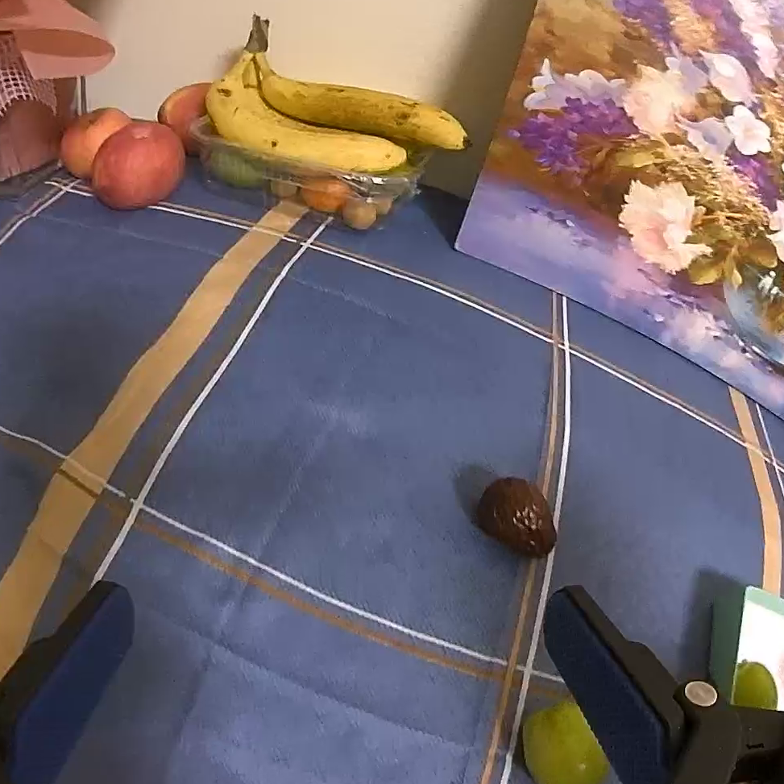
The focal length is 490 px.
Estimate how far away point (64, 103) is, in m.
0.32
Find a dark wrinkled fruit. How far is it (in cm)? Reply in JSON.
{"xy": [516, 518], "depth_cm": 21.4}
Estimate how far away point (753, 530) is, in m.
0.26
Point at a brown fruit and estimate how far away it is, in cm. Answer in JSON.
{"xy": [86, 132], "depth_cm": 31.8}
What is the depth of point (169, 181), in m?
0.33
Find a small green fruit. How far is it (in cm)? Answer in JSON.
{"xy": [566, 758], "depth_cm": 15.2}
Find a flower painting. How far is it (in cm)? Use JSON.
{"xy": [713, 161], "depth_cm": 24.0}
